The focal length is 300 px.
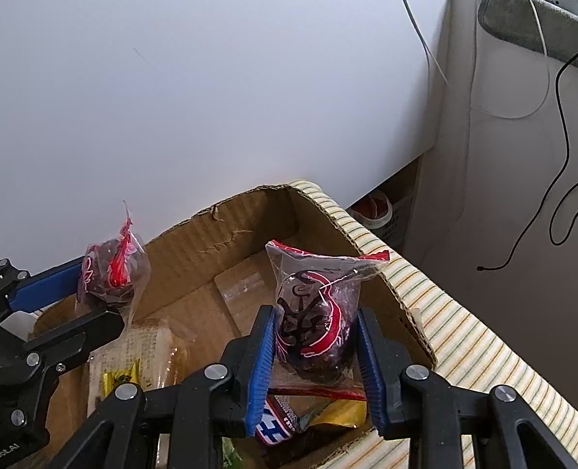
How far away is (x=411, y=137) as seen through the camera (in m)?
0.432

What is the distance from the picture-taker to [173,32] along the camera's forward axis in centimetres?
16.8

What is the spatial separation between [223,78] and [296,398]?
0.239 metres

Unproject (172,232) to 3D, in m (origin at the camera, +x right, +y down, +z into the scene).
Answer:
(-0.084, -0.001, 0.205)

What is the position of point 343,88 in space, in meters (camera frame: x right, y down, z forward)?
(0.057, -0.160, 0.299)

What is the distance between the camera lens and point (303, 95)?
10.86 inches

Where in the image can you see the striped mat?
[481,336]

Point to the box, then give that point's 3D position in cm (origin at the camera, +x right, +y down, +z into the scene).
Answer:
[232, 234], at (-4.4, 0.0, 22.9)

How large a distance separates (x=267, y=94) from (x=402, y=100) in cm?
21.8

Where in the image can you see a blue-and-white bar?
(277, 425)

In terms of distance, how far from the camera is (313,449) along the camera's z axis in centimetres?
14.0

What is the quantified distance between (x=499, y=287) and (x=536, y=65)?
44.1 cm

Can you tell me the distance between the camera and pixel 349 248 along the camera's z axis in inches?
6.85

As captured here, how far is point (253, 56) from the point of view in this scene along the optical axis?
0.220 m

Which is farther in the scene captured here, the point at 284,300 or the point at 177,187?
the point at 177,187

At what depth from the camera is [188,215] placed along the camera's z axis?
0.921ft

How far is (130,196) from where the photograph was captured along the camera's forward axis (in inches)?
9.03

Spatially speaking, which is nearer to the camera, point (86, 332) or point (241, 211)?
point (86, 332)

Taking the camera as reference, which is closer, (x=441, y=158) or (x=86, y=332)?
(x=86, y=332)

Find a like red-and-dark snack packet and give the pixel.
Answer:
[315,322]

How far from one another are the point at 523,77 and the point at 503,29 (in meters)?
0.072
